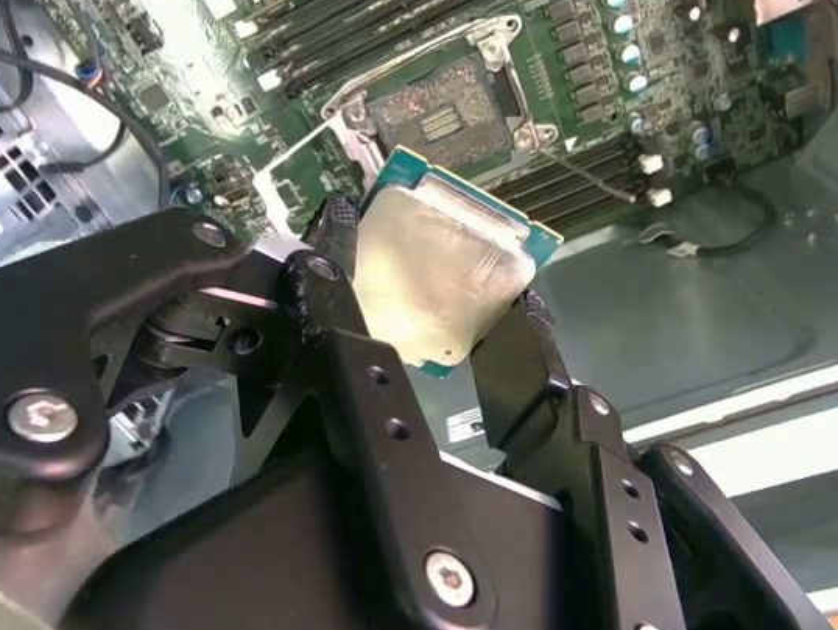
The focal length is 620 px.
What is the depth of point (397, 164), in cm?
13.2
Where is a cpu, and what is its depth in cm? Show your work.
Pixel: (440, 270)
Endpoints: (357, 225), (503, 311)
Apparent size = sqrt((503 - 357)^2 + (311 - 225)^2) = 169 px
Physical size: about 4.1 cm
Distance from the camera = focal length * physical size / apparent size = 620 * 4.1 / 169 = 15.0 cm
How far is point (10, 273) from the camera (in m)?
0.07
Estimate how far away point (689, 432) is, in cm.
22.0
